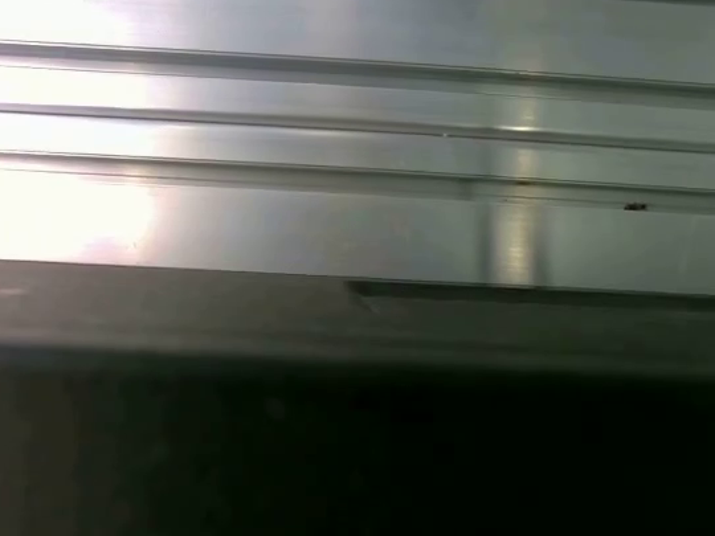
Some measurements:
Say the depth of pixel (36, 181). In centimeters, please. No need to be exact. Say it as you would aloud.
Twenty centimetres
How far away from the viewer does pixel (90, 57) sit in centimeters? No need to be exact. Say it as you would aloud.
Nineteen centimetres
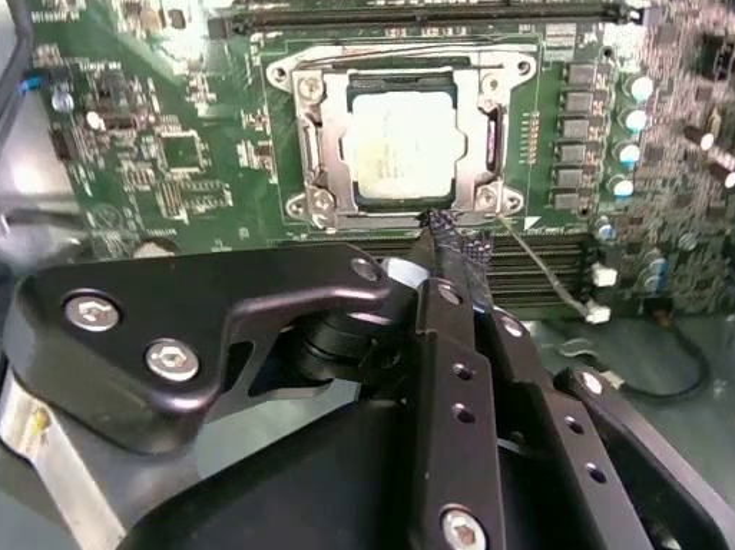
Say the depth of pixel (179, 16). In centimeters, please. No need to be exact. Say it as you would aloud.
Twenty-two centimetres
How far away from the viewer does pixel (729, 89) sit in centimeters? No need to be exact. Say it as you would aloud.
Twenty-two centimetres
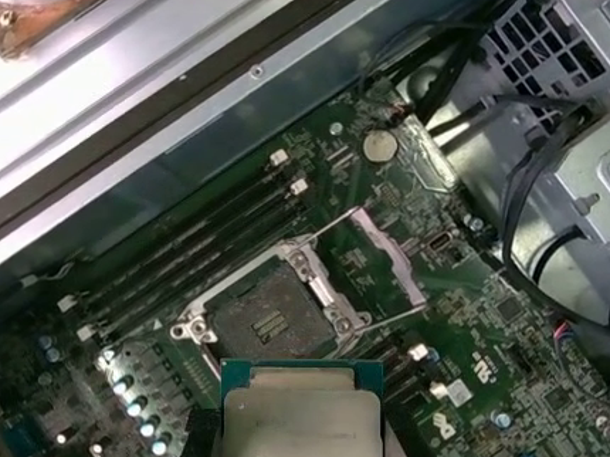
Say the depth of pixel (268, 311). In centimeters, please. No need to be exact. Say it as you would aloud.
Thirty-three centimetres
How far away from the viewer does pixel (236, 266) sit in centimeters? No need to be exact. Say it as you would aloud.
Thirty-three centimetres
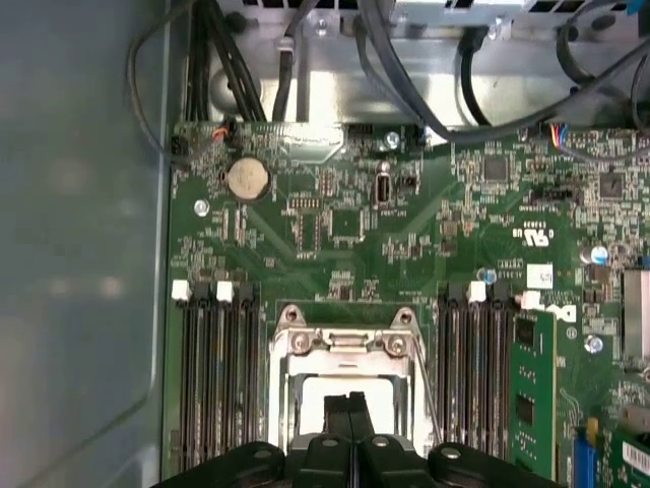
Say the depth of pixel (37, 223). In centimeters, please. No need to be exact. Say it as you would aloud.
Eleven centimetres
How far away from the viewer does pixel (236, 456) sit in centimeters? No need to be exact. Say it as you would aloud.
Ten centimetres
